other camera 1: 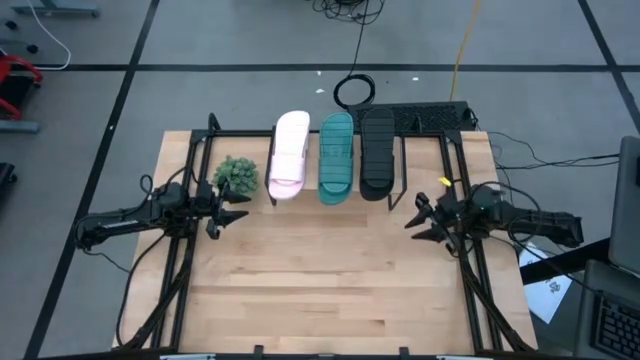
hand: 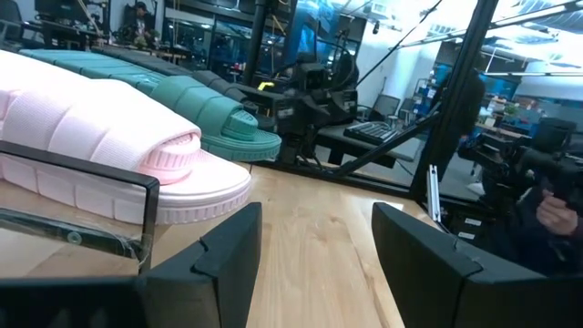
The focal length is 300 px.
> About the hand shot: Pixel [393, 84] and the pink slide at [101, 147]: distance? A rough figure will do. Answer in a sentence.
The pink slide at [101, 147] lies at a distance from pixel [393, 84] of about 4605 mm.
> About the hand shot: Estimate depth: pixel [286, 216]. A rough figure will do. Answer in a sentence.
The range from the camera to pixel [286, 216] is 533 mm.
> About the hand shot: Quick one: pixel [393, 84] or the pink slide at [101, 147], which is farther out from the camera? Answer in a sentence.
Of the pink slide at [101, 147] and pixel [393, 84], the more remote from the camera is pixel [393, 84].
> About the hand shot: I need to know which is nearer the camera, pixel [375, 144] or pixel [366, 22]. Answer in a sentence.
Of pixel [366, 22] and pixel [375, 144], the one nearer the lens is pixel [375, 144].
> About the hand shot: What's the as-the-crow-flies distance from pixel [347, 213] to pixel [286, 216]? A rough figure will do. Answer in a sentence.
Going straight from pixel [347, 213] to pixel [286, 216] covers 142 mm.
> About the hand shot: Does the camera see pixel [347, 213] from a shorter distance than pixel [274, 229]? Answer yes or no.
no
